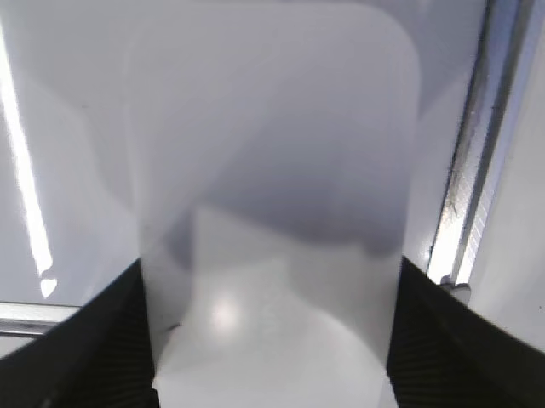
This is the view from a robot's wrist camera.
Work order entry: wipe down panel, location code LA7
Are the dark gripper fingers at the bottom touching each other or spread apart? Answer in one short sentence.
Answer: The dark fingers are spread apart.
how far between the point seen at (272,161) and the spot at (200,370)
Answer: about 2.2 in
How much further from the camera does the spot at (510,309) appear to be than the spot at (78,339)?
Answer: about 5.2 in
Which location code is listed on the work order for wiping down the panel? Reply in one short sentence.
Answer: The location code listed is LA7.
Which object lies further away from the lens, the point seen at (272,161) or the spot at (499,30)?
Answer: the spot at (499,30)
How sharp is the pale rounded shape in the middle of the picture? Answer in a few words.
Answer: Blurry and out of focus
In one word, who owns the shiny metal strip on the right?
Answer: Unknown
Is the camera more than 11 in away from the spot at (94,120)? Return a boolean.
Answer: false
